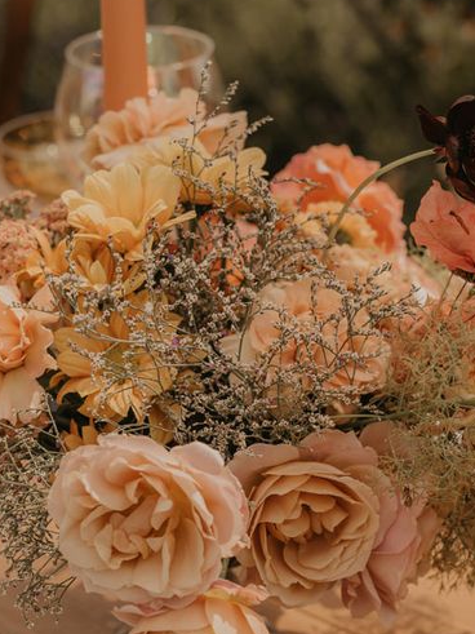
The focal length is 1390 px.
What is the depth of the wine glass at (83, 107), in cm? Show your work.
Opposite edges: (54, 130), (211, 38)
Actual size ≈ 15.8 cm
Size in the image = √((211 − 54)² + (130 − 38)²) = 182 px
Distance from the camera = focal length × actual size ÷ size in the image = 1390 × 15.8 ÷ 182 = 120.7 cm
